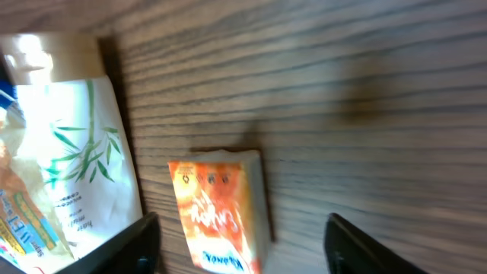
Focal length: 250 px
the orange packet at column 217, row 178 L-R distance from jaws	0.5 inches left
the orange packet at column 217, row 178 ahead of fingertips along the gripper's pointing direction	1.5 inches
